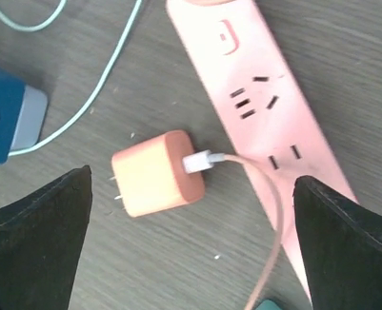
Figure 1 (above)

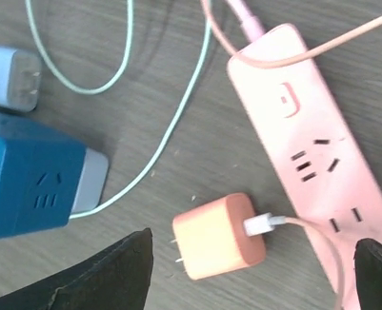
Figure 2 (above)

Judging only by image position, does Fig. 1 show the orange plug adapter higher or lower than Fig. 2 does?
Higher
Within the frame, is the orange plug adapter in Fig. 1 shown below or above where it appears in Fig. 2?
Above
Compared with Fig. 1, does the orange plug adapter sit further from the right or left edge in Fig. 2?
Left
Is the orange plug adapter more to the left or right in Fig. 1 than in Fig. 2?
Left
